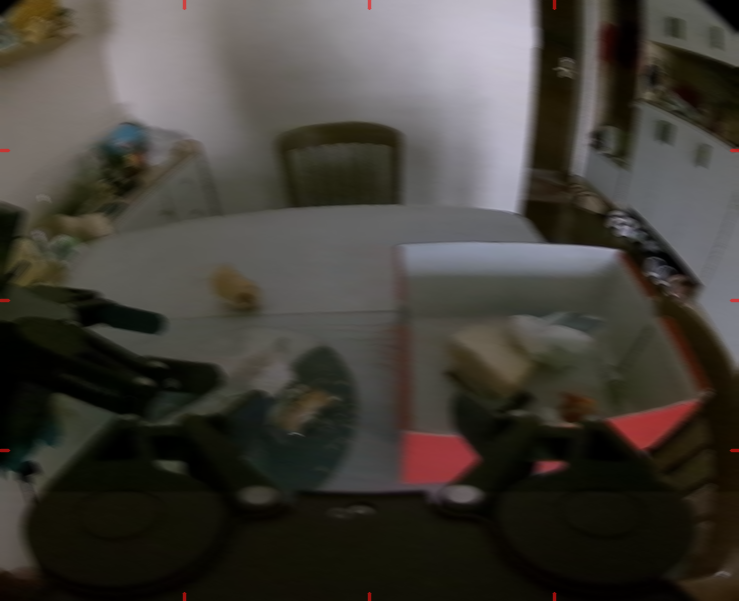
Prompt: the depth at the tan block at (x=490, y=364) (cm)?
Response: 28.9 cm

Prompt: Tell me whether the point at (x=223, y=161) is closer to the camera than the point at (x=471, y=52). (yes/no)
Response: no

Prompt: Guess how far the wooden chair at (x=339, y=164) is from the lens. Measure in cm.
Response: 118.6 cm

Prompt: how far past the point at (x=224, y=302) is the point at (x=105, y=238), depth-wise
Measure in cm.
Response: 22.3 cm

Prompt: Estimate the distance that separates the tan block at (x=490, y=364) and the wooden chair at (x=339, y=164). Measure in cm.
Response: 110.0 cm

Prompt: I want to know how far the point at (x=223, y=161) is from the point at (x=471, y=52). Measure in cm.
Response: 100.5 cm

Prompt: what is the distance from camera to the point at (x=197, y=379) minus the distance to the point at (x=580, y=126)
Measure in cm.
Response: -192.6 cm

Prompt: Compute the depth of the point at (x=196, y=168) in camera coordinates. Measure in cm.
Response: 111.7 cm

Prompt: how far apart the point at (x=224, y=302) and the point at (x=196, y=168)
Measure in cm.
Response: 95.7 cm

